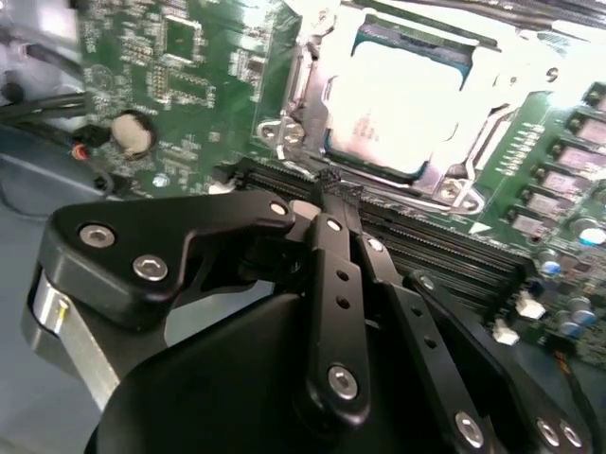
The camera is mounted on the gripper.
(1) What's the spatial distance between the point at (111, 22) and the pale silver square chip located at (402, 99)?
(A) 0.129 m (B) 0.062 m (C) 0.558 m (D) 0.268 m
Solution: (A)
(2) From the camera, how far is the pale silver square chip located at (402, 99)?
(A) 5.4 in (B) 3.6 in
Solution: (A)
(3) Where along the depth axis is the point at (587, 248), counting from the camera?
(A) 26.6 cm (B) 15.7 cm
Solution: (B)
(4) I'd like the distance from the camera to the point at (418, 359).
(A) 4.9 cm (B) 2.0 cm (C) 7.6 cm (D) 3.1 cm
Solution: (C)
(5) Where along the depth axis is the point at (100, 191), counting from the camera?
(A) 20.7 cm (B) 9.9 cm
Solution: (A)
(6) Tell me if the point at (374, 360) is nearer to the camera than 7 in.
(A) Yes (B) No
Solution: (A)
